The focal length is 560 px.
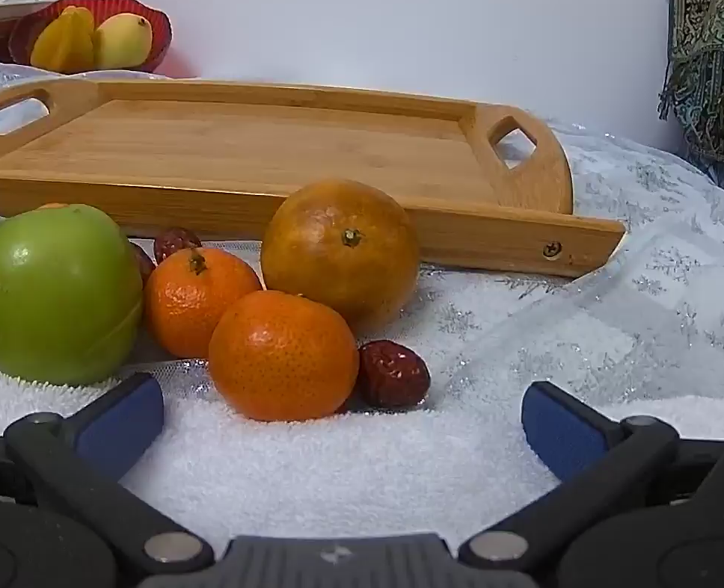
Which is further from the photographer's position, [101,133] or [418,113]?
[418,113]

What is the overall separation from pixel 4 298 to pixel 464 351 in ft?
0.486

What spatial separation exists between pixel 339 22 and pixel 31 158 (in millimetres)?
546

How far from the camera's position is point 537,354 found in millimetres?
191

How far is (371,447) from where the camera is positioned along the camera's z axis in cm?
13.5

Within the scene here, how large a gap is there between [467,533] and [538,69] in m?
0.753

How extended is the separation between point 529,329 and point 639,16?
0.710 m

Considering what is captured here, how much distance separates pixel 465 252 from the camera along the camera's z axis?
8.94 inches

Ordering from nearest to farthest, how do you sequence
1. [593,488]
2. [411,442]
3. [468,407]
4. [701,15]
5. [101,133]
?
1. [593,488]
2. [411,442]
3. [468,407]
4. [101,133]
5. [701,15]

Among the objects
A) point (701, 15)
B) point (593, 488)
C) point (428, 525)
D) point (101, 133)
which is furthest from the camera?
point (701, 15)

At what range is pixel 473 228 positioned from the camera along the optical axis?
0.221m

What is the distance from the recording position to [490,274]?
0.233 meters

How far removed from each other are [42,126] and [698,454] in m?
0.413

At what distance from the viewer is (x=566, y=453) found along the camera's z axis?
0.372 ft

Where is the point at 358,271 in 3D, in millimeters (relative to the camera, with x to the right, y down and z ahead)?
(-1, -7, 172)

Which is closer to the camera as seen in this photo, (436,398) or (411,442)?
(411,442)

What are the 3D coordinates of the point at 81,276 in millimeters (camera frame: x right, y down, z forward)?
(-77, -4, 140)

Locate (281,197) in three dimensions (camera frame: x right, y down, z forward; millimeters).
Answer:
(-32, -38, 218)

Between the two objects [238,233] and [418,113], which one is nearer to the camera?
[238,233]

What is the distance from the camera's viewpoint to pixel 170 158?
0.304 m

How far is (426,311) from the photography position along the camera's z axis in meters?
0.208

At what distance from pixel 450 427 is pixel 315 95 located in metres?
0.359

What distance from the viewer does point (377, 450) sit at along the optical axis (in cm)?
13.4
